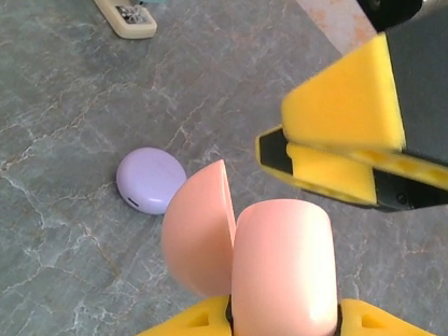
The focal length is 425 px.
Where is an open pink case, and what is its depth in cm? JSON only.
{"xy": [281, 286], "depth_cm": 7.2}
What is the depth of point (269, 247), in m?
0.076
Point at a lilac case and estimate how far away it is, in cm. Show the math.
Location: (152, 181)
Edges: (130, 206), (165, 152)
Size in the image = sqrt((165 - 130)^2 + (206 - 152)^2) = 64 px
Real size ≈ 4.7 cm
Distance from the camera = focal length * real size / size in the image = 425 * 4.7 / 64 = 31.2 cm
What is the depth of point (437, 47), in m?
0.127
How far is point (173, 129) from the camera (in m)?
0.349
